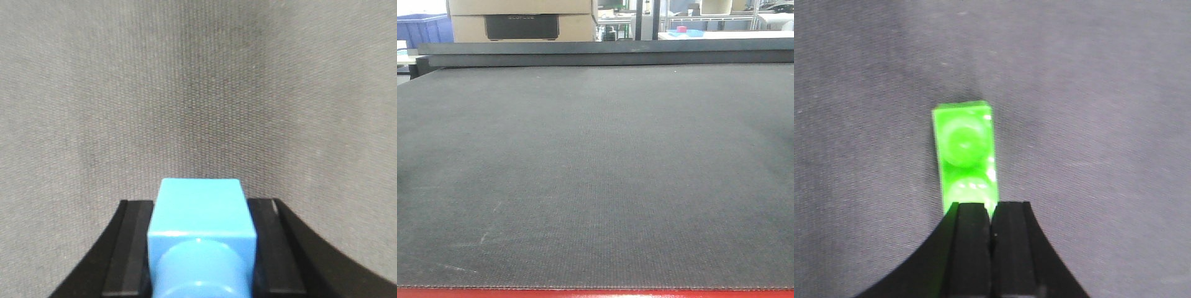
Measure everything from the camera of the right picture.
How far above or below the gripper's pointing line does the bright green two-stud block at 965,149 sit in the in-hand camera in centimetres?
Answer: Up: 0.5 centimetres.
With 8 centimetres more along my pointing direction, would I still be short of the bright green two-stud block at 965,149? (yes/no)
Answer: No.
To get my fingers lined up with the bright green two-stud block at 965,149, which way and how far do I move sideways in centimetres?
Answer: Left: 1.0 centimetres.
